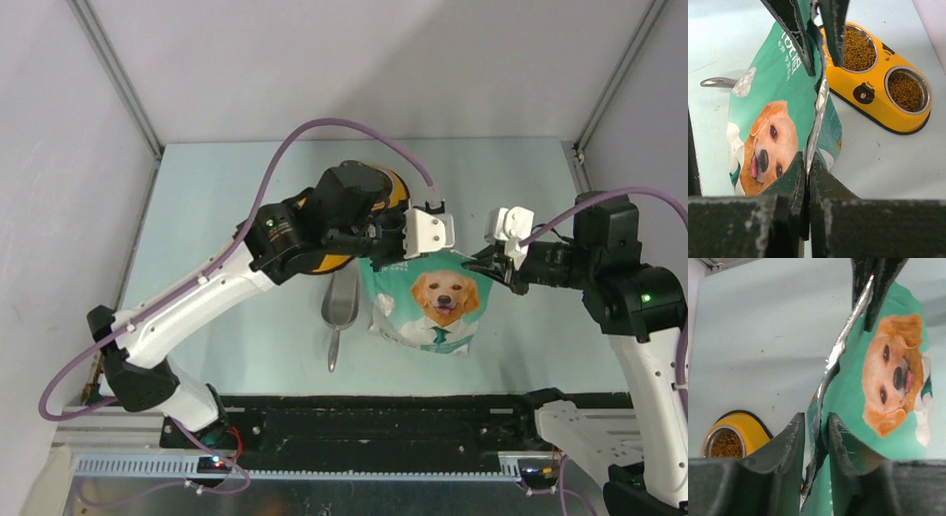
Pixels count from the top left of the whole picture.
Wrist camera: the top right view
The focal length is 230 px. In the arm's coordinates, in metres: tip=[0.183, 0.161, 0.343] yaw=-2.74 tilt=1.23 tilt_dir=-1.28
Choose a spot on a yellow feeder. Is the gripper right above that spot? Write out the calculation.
Yellow feeder: pixel (847, 96)
Where the gripper would land: (756, 190)
Error right in the picture ≈ 0.193 m
Error up in the picture ≈ 0.224 m
Picture right, in the arm's axes = (cos(yaw), sin(yaw)) = (cos(-2.74), sin(-2.74)) = (-0.920, -0.391)
Picture up, in the arm's axes = (-sin(yaw), cos(yaw)) = (0.391, -0.920)
Move = error right * picture right + error up * picture up = 0.193 * (-0.920, -0.391) + 0.224 * (0.391, -0.920) = (-0.090, -0.282) m
Target = tip + move = (0.183, 0.161) + (-0.090, -0.282) = (0.093, -0.121) m
Length of the move = sqrt((-0.090)^2 + (-0.282)^2) = 0.296 m
Lined up (within 0.02 m)? 0.296 >= 0.02, so no
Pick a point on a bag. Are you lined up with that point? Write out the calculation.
Bag: pixel (763, 92)
Where the gripper would land: (756, 190)
Error right in the picture ≈ -0.024 m (measured parallel to the ground, though from here the point appears right of the landing spot)
Error up in the picture ≈ 0.085 m
Picture right, in the arm's axes = (cos(yaw), sin(yaw)) = (cos(-2.74), sin(-2.74)) = (-0.920, -0.391)
Picture up, in the arm's axes = (-sin(yaw), cos(yaw)) = (0.391, -0.920)
Move = error right * picture right + error up * picture up = -0.024 * (-0.920, -0.391) + 0.085 * (0.391, -0.920) = (0.055, -0.069) m
Target = tip + move = (0.183, 0.161) + (0.055, -0.069) = (0.238, 0.092) m
Length of the move = sqrt(0.055^2 + (-0.069)^2) = 0.088 m
Lined up (within 0.02 m)? 0.088 >= 0.02, so no
